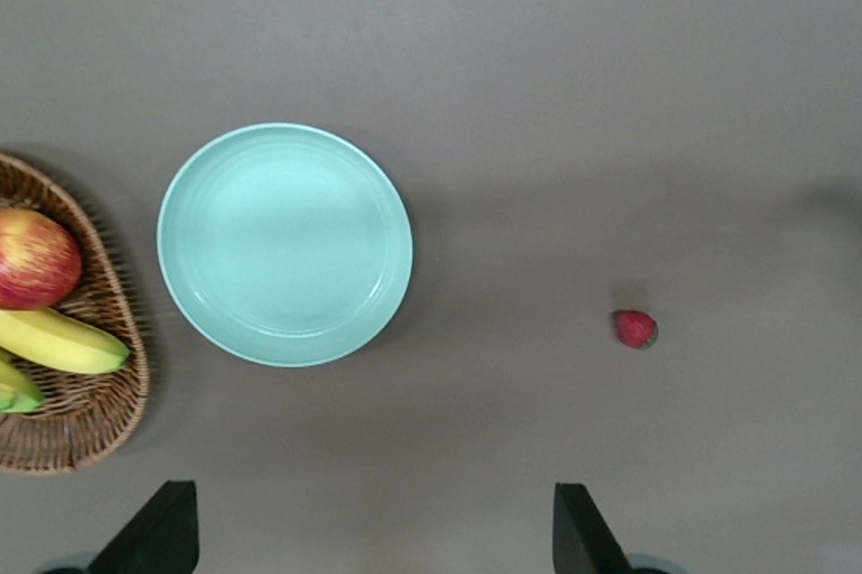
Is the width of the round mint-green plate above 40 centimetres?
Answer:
no
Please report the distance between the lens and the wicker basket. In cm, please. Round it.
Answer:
52 centimetres
